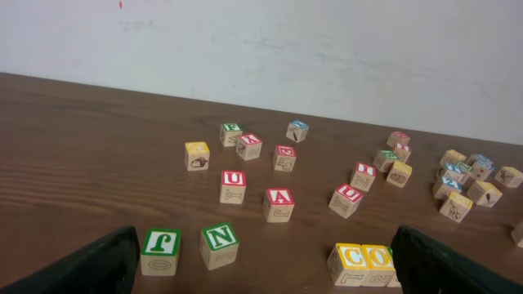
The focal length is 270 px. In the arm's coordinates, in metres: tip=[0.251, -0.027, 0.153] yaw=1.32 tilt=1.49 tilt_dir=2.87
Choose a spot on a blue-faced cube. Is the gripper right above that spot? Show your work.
Blue-faced cube: at (298, 127)
Spot straight below the gripper: below the picture
Error right in the picture ≈ 0.097 m
Error up in the picture ≈ 0.390 m
Picture right, in the arm's axes = (cos(yaw), sin(yaw)) = (cos(1.32), sin(1.32)) = (0.248, 0.969)
Picture up, in the arm's axes = (-sin(yaw), cos(yaw)) = (-0.969, 0.248)
Move = error right × picture right + error up × picture up = 0.097 × (0.248, 0.969) + 0.390 × (-0.969, 0.248) = (-0.354, 0.191) m
Goal = tip + move = (0.251, -0.027) + (-0.354, 0.191) = (-0.103, 0.164) m
Distance to move = √((-0.354)² + 0.191²) = 0.402 m
Lined up (within 0.02 m)? 0.402 ≥ 0.02, so no
